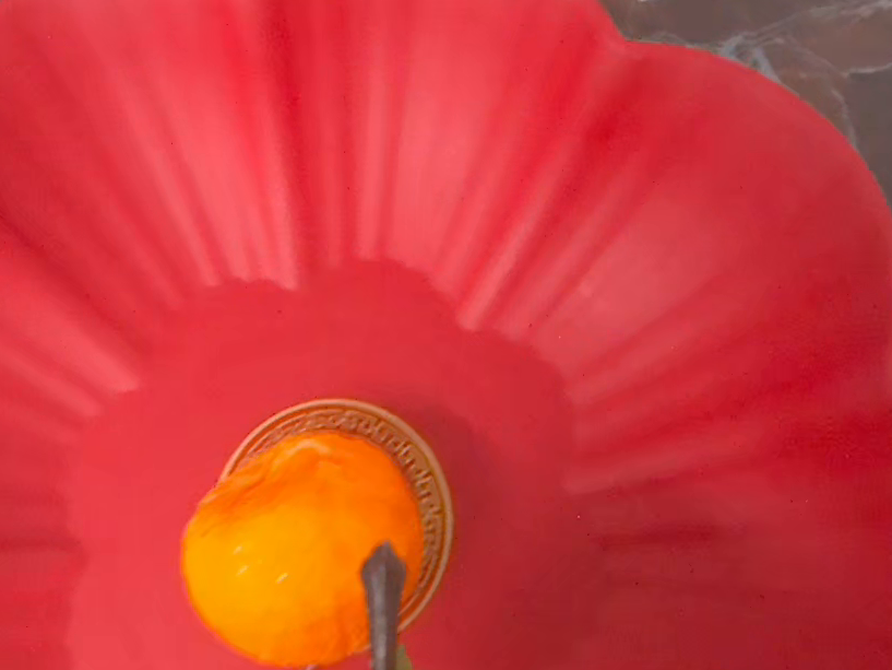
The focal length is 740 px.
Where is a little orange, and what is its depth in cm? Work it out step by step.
Location: (284, 531)
Edge pixels: (231, 645), (376, 446)
Span in the image = sqrt((376 - 231)^2 + (645 - 446)^2) = 246 px
True span ≈ 4.7 cm
Distance = focal length * true span / span in the image = 740 * 4.7 / 246 = 14.1 cm
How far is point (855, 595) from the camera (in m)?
0.14
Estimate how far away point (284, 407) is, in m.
0.19
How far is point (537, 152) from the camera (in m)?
0.18
